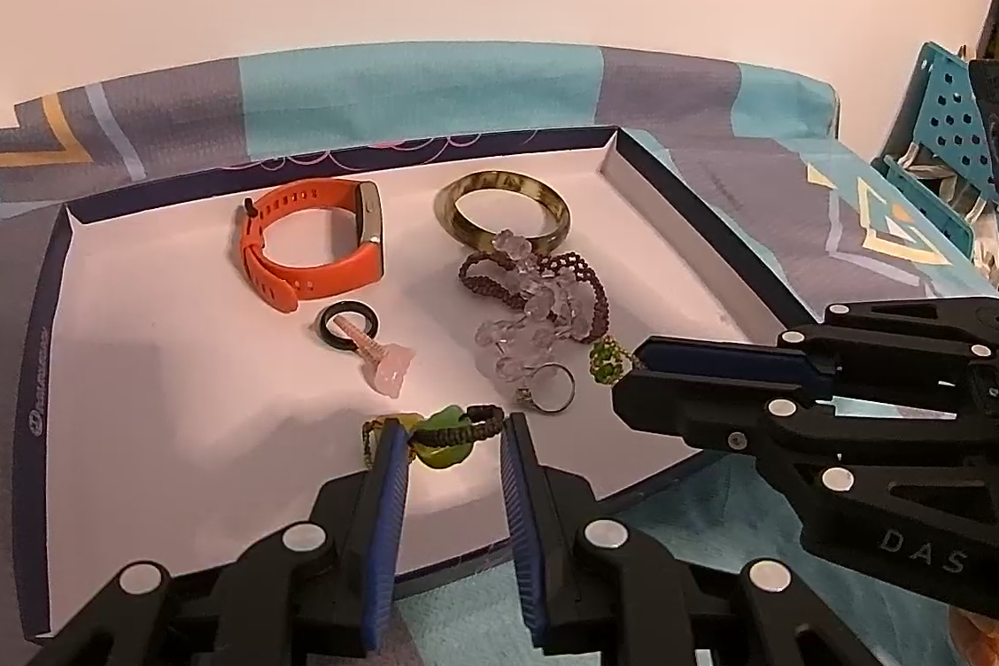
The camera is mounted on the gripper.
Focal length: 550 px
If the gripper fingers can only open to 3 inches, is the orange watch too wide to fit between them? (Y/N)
N.

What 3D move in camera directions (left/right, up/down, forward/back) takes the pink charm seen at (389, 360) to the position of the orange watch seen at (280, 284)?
Left 1.7 inches, up 1.0 inches and forward 0.3 inches.

